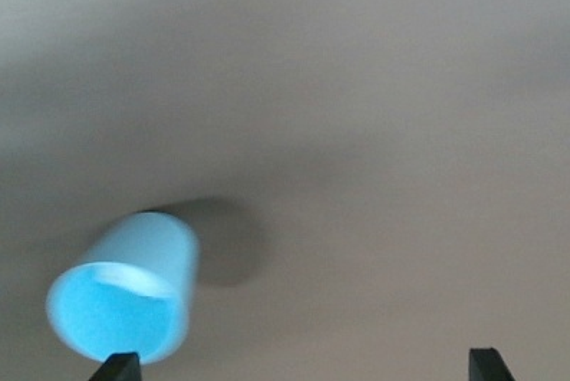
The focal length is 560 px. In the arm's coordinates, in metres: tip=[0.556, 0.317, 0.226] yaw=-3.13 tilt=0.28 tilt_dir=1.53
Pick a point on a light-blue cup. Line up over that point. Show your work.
Light-blue cup: at (122, 299)
Where the gripper would land: (330, 114)
Offset right in the picture ≈ -0.125 m
Offset up in the picture ≈ -0.090 m
Picture right, in the arm's axes = (cos(yaw), sin(yaw)) = (cos(-3.13), sin(-3.13)) = (-1.000, -0.012)
Picture up, in the arm's axes = (-sin(yaw), cos(yaw)) = (0.012, -1.000)
Move = offset right × picture right + offset up × picture up = -0.125 × (-1.000, -0.012) + (-0.090) × (0.012, -1.000) = (0.124, 0.091) m
Goal = tip + move = (0.556, 0.317) + (0.124, 0.091) = (0.680, 0.408) m
Length of the move = √(0.124² + 0.091²) = 0.154 m
Lined up already (within 0.02 m)? 0.154 ≥ 0.02, so no
